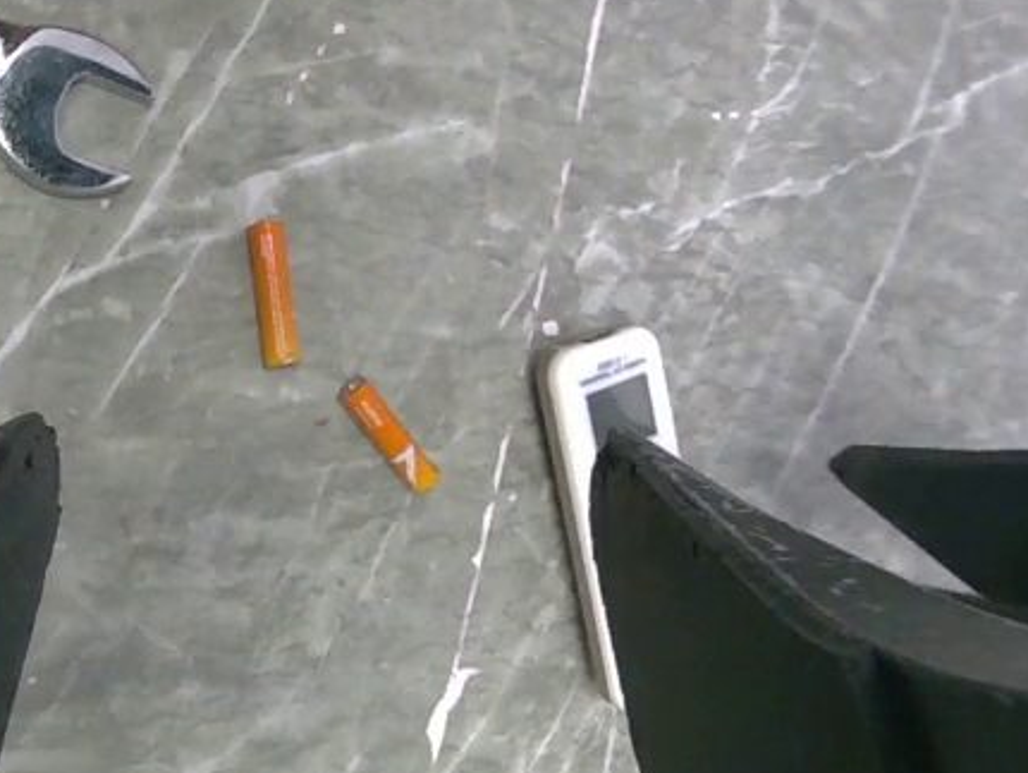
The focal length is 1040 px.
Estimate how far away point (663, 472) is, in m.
0.121
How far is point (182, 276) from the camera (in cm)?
29.9
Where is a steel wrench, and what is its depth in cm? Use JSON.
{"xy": [5, 65], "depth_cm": 26.5}
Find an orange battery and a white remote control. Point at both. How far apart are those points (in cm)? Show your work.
Orange battery: pixel (364, 405), depth ~ 32.0 cm
White remote control: pixel (603, 393), depth ~ 35.2 cm
Offset in the image plane ~ 8.1 cm
Depth offset = 35.2 - 32.0 = 3.2 cm
Total distance = sqrt(offset in the image plane**2 + depth offset**2) = sqrt(8.1**2 + 3.2**2) = 8.7 cm
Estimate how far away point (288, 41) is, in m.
0.317
